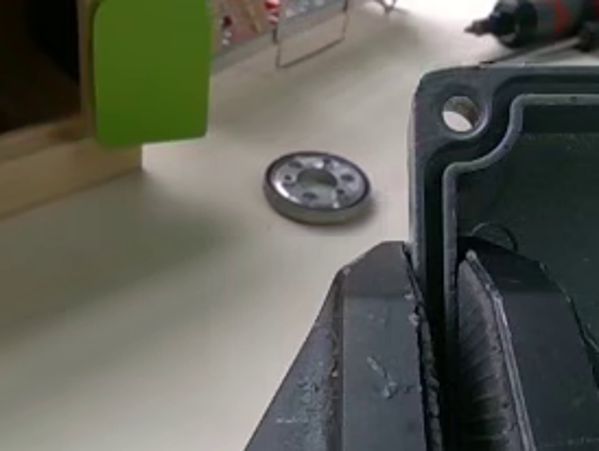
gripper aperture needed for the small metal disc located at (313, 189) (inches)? about 1.9 inches
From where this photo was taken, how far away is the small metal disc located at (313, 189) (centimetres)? about 39.3 centimetres
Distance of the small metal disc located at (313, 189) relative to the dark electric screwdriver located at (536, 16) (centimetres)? about 22.5 centimetres
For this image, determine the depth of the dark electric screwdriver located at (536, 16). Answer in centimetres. about 53.8 centimetres
